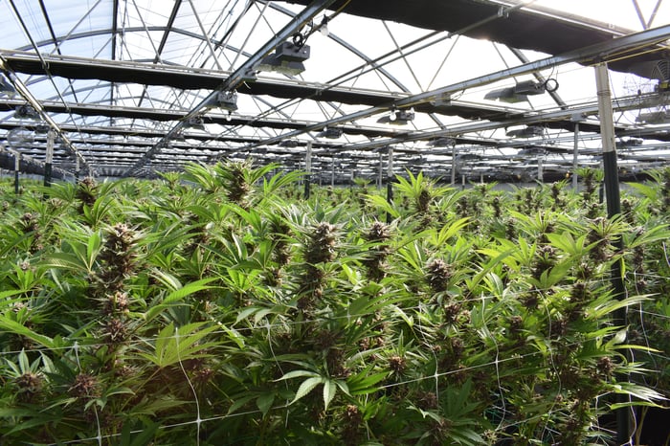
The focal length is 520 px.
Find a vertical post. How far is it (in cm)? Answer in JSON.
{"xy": [613, 210], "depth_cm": 348.4}
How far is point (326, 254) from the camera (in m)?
2.419
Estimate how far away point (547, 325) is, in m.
2.700
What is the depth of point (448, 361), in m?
2.620
